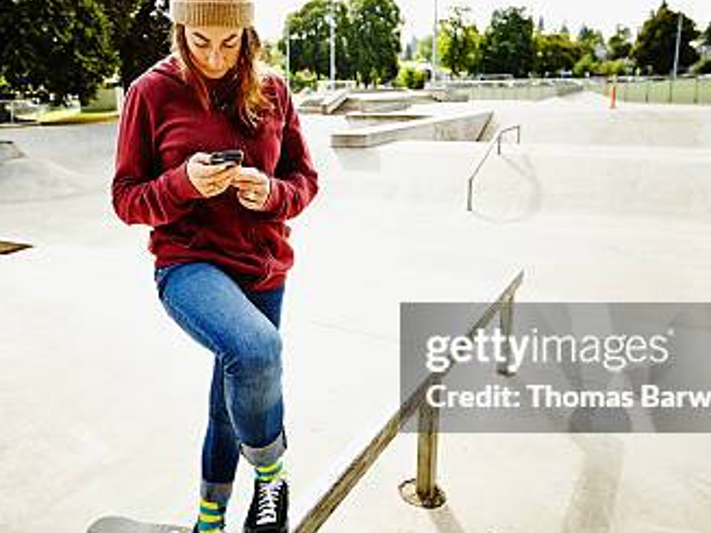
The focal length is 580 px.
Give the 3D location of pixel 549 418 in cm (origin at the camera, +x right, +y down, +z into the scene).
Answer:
(113, 89, 378)

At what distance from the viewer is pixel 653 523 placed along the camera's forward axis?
2.91m

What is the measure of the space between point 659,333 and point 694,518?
2.72 m

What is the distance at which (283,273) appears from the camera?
6.59 feet

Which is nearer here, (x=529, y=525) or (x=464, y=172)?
(x=529, y=525)

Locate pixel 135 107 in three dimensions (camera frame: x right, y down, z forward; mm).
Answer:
(-687, -497, 1703)

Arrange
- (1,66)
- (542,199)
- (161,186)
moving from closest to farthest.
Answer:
(161,186), (542,199), (1,66)

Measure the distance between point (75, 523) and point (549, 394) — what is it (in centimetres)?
295

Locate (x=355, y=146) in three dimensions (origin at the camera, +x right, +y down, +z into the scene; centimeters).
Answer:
(-6, -291, 1388)

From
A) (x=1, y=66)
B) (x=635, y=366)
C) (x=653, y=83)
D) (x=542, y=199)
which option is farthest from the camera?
(x=653, y=83)

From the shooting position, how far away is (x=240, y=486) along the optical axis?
2.89m

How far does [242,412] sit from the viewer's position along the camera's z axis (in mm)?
1661

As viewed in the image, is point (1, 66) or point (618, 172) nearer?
point (618, 172)

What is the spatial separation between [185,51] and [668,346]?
4.72 m

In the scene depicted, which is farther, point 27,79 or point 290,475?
point 27,79

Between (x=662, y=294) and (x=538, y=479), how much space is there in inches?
160

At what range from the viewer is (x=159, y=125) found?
1.72 meters

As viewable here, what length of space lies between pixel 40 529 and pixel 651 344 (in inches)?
182

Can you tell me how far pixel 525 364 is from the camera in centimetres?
453

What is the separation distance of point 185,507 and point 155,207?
1.62 metres

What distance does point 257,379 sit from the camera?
1604mm

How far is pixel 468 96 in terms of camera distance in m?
43.9

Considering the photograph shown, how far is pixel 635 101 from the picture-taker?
3732 centimetres
